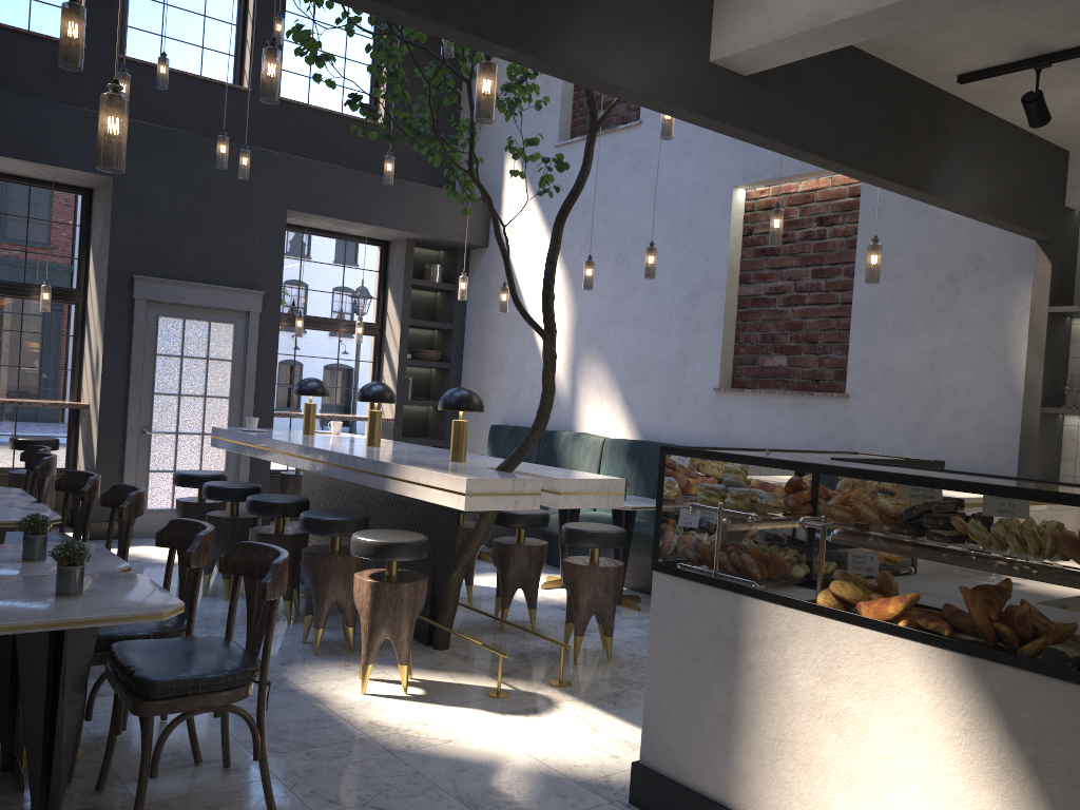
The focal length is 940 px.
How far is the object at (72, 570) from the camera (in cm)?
282.5
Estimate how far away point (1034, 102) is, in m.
3.857
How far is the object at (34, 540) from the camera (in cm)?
328.4
